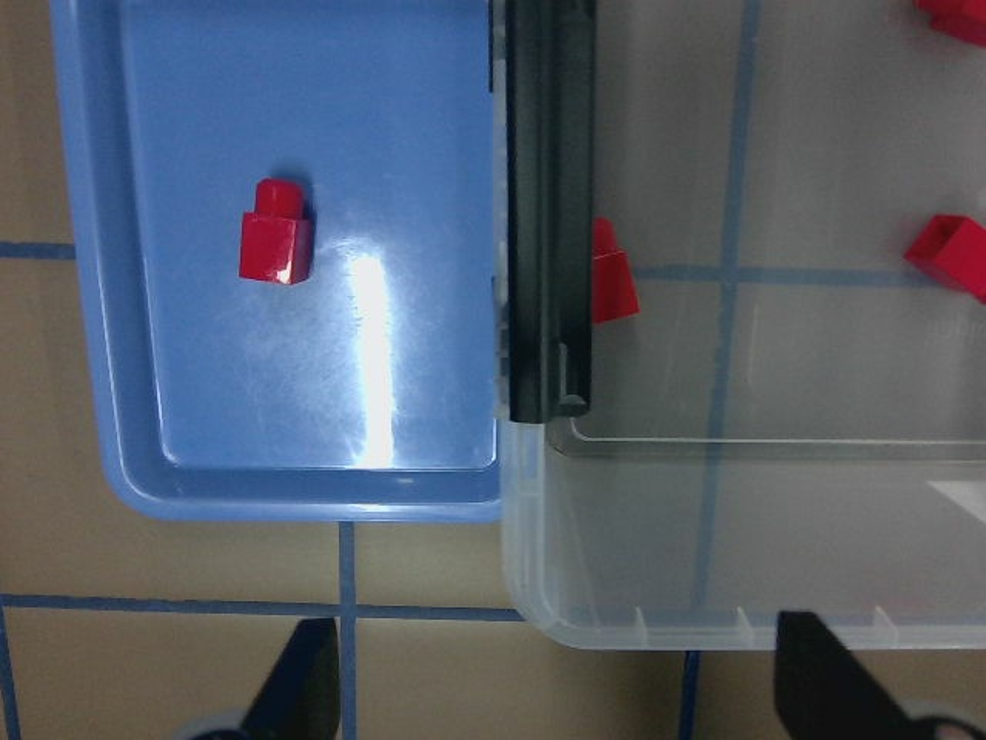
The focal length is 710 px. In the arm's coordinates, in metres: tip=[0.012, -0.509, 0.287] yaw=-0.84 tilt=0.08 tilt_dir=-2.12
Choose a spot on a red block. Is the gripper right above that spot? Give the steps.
Red block: at (275, 238)
Spot straight below the gripper: (522, 454)
Offset right in the picture ≈ -0.132 m
Offset up in the picture ≈ 0.088 m
Picture right, in the arm's axes = (cos(yaw), sin(yaw)) = (cos(-0.84), sin(-0.84)) = (0.667, -0.745)
Picture up, in the arm's axes = (-sin(yaw), cos(yaw)) = (0.745, 0.667)
Move = offset right × picture right + offset up × picture up = -0.132 × (0.667, -0.745) + 0.088 × (0.745, 0.667) = (-0.022, 0.157) m
New position = tip + move = (0.012, -0.509) + (-0.022, 0.157) = (-0.010, -0.352) m
Distance to move = √((-0.022)² + 0.157²) = 0.159 m
Lined up (within 0.02 m)? 0.159 ≥ 0.02, so no
